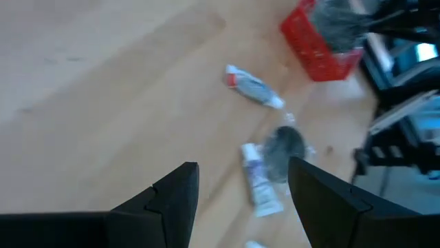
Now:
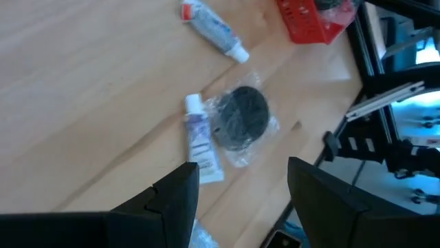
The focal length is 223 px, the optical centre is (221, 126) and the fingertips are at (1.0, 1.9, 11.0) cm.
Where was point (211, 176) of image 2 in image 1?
[271, 209]
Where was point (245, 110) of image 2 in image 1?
[285, 146]
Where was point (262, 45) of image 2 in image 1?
[289, 90]
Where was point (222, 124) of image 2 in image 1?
[271, 162]
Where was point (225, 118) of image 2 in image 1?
[273, 156]
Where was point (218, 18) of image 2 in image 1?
[255, 79]
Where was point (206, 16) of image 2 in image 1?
[248, 81]
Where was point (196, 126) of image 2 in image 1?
[254, 169]
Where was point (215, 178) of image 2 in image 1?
[275, 209]
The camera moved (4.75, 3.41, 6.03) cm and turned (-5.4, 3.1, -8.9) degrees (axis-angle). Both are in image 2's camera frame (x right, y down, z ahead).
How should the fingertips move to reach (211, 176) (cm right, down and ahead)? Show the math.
Same point in image 1: (271, 209)
Lens distortion: small
Without the rotation = (271, 209) rotated by (5.4, -3.1, 8.9) degrees = (246, 191)
Shift in x = 246 - 211 = 35 px
Pixels from centre = 246 - 221 = 25 px
Depth = (focal length * move right - pixels from centre * move ahead) / shift = (223 * 4.75 - 25 * 6.03) / 35 = (1059.25 - 150.75) / 35 = 908.5 / 35 = 26.0 cm
Right of the camera = (x - centre x) * depth / focal length = (211 - 221) * 26.0 / 223 = -1.2 cm
Down from the camera = (y - centre y) * depth / focal length = (176 - 126) * 26.0 / 223 = 5.8 cm
Offset = (right, down, depth) - fingertips = (-1.2, 5.8, 26.0) - (1.0, 1.9, 11.0) = (-2.2, 3.9, 15.0) cm
Would closing now pinch that exact spot? no
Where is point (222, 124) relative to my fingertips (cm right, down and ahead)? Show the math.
Same point in image 1: (271, 162)
Lens distortion: small
Without the rotation = (271, 162) rotated by (5.4, -3.1, 8.9) degrees = (254, 147)
Shift in x = 254 - 222 = 32 px
Pixels from centre = 254 - 221 = 33 px
Depth = (focal length * move right - pixels from centre * move ahead) / shift = (223 * 4.75 - 33 * 6.03) / 32 = (1059.25 - 198.99) / 32 = 860.26 / 32 = 26.9 cm
Right of the camera = (x - centre x) * depth / focal length = (222 - 221) * 26.9 / 223 = 0.1 cm
Down from the camera = (y - centre y) * depth / focal length = (124 - 126) * 26.9 / 223 = -0.2 cm
Offset = (right, down, depth) - fingertips = (0.1, -0.2, 26.9) - (1.0, 1.9, 11.0) = (-0.9, -2.1, 15.9) cm
Would closing now pinch that exact spot? no
